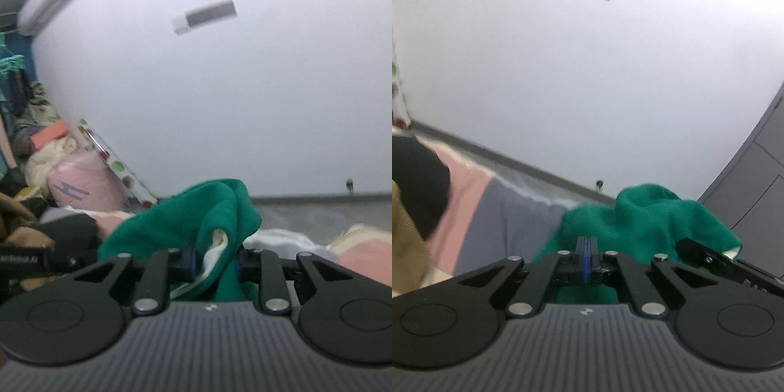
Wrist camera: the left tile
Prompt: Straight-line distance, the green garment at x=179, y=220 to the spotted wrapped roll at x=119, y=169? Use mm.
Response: Around 1423 mm

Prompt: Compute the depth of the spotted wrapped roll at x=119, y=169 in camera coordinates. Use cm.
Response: Around 147.4 cm

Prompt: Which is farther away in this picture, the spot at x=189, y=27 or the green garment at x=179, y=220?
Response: The spot at x=189, y=27

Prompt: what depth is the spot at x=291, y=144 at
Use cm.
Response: Around 105.3 cm

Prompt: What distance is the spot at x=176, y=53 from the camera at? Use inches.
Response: Around 39.1 in

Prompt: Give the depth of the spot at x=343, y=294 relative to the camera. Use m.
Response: Around 0.052 m

